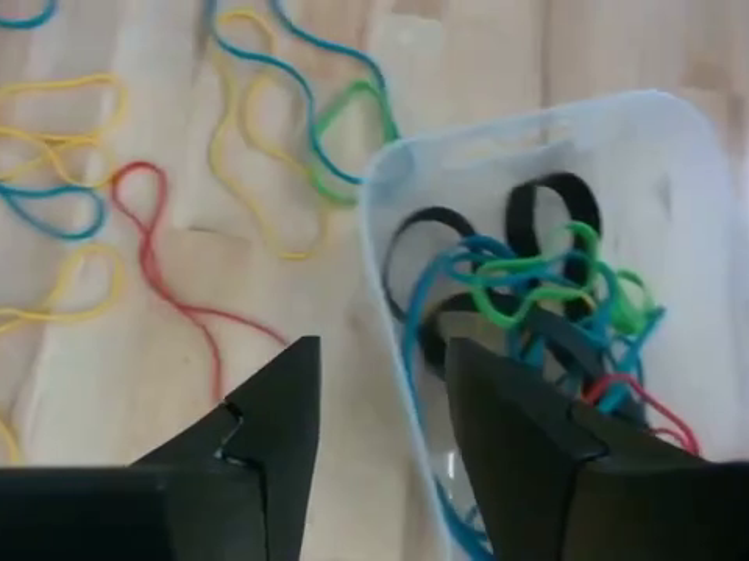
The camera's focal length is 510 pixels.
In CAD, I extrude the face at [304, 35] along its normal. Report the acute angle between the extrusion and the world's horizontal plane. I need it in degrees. 90°
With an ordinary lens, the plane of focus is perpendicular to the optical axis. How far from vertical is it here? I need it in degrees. 77°
